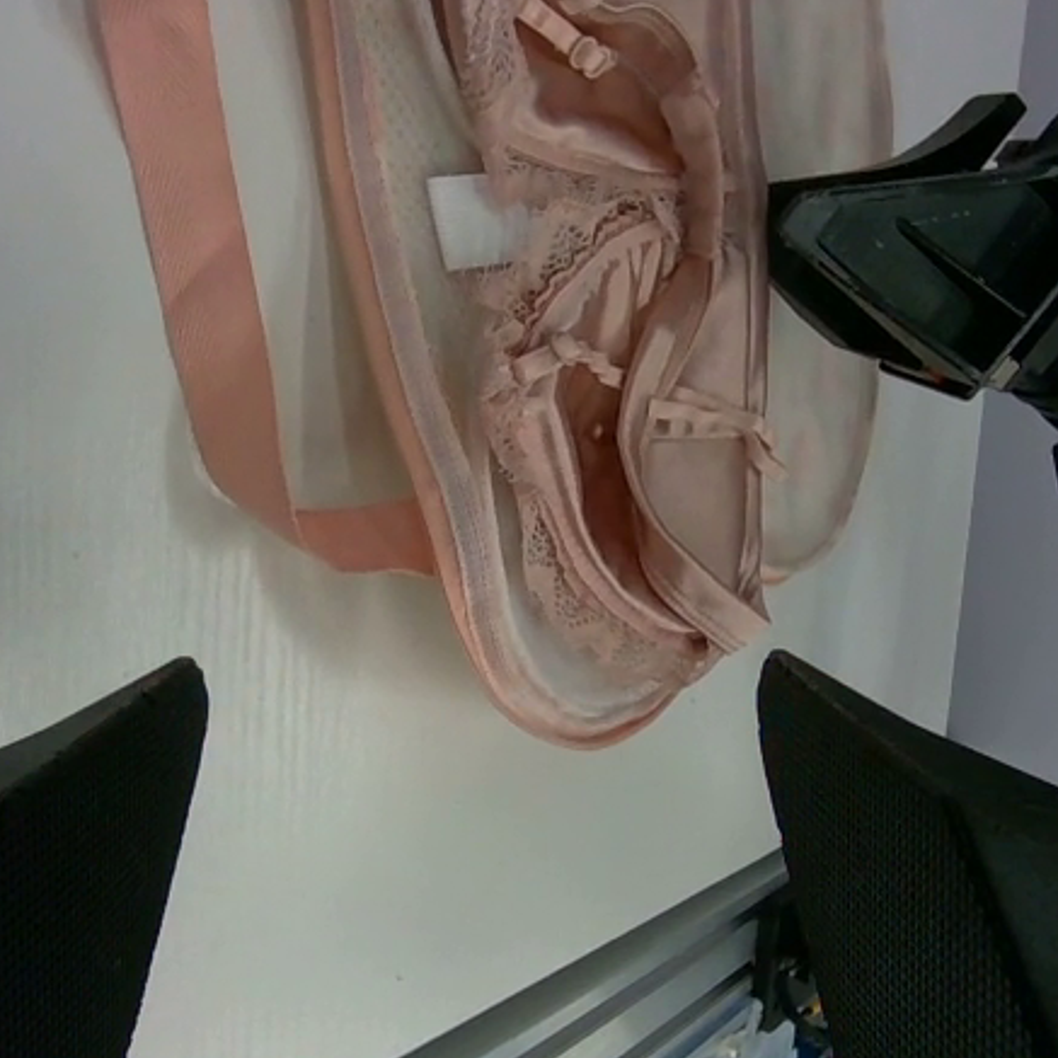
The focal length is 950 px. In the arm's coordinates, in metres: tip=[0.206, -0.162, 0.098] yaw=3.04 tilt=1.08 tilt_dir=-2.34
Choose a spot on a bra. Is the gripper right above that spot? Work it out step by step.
Bra: at (628, 383)
Going straight down, the gripper lands at: (163, 612)
Error right in the picture ≈ 0.120 m
Error up in the picture ≈ 0.053 m
Picture right, in the arm's axes = (cos(yaw), sin(yaw)) = (cos(3.04), sin(3.04)) = (-0.995, 0.101)
Picture up, in the arm's axes = (-sin(yaw), cos(yaw)) = (-0.101, -0.995)
Move = error right · picture right + error up · picture up = 0.120 · (-0.995, 0.101) + 0.053 · (-0.101, -0.995) = (-0.125, -0.041) m
New position = tip + move = (0.206, -0.162) + (-0.125, -0.041) = (0.081, -0.203) m
Distance to move = √((-0.125)² + (-0.041)²) = 0.132 m
Lined up (within 0.02 m)? 0.132 ≥ 0.02, so no
